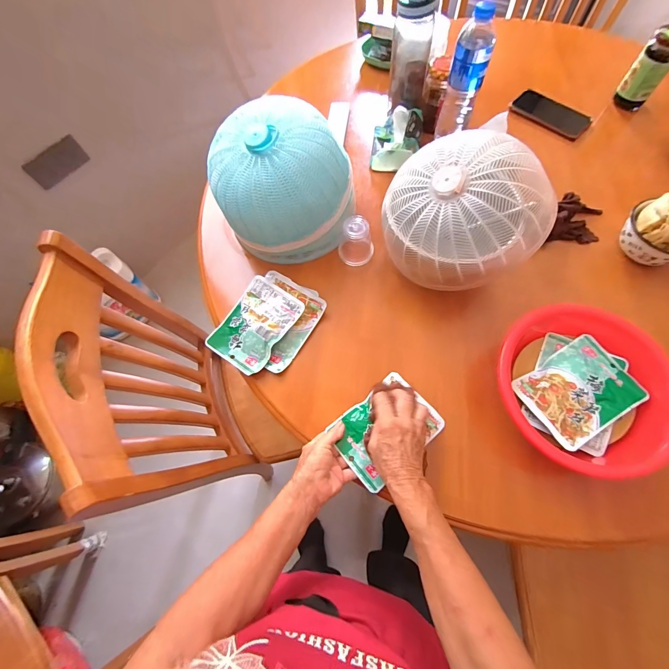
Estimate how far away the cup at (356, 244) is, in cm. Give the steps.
Edge pixels: (356, 214), (356, 266)
Real size across the line of sight: about 9.4 cm
Size in pixels = 266 - 214 = 52 px
Focal length: about 330 px
Depth = focal length * real size / size in pixels = 330 * 9.4 / 52 = 59.7 cm
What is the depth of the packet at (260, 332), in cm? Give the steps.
Edge pixels: (281, 289), (227, 362)
Real size across the line of sight: about 15.5 cm
Size in pixels = sqrt((281 - 227)^2 + (362 - 289)^2) = 91 px
Depth = focal length * real size / size in pixels = 330 * 15.5 / 91 = 56.2 cm
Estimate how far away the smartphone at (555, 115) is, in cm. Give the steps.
Edge pixels: (515, 99), (585, 131)
Real size across the line of sight: about 17.3 cm
Size in pixels = sqrt((585 - 515)^2 + (131 - 99)^2) = 77 px
Depth = focal length * real size / size in pixels = 330 * 17.3 / 77 = 74.1 cm
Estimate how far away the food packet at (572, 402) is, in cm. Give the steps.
Edge pixels: (548, 333), (642, 404)
Real size across the line of sight: about 16.5 cm
Size in pixels = sqrt((642 - 548)^2 + (404 - 333)^2) = 118 px
Depth = focal length * real size / size in pixels = 330 * 16.5 / 118 = 46.1 cm
